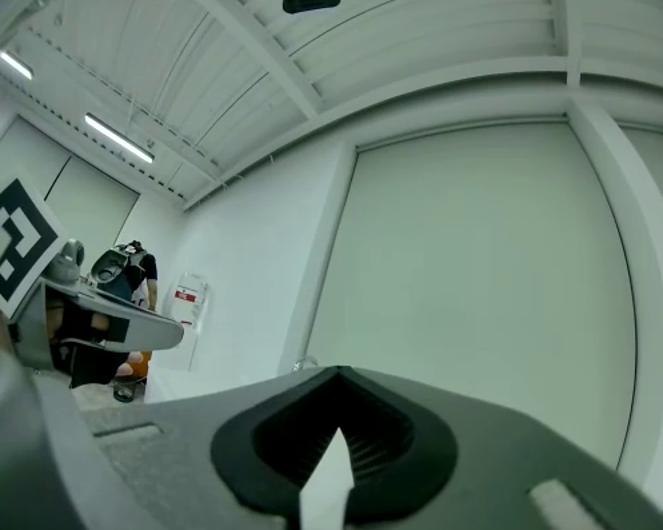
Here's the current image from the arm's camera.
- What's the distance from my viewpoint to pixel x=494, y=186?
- Roughly 77.3cm.
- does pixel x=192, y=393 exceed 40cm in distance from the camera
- Yes.
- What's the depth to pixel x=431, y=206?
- Roughly 92.7cm.
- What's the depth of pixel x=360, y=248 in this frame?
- Roughly 106.1cm.
